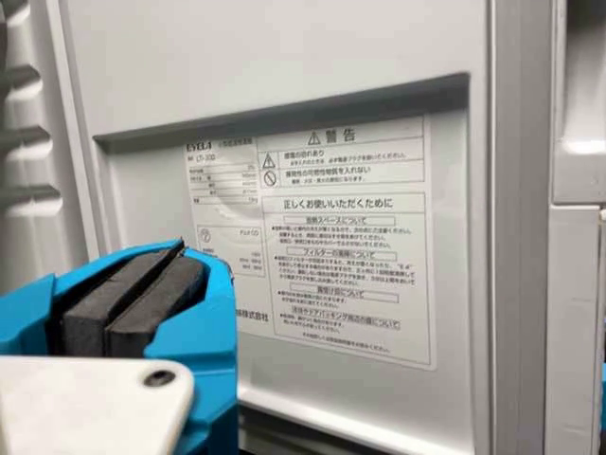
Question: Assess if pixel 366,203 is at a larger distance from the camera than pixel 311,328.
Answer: Nope.

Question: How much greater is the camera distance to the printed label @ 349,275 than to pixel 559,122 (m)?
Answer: 0.058 meters.

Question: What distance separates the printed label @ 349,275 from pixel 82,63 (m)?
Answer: 0.222 meters.

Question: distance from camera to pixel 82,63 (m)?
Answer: 0.280 meters.

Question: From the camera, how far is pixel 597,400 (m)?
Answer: 0.165 meters.

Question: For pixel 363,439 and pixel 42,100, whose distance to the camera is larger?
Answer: Pixel 42,100.

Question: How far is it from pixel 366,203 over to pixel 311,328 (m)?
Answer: 0.078 meters.

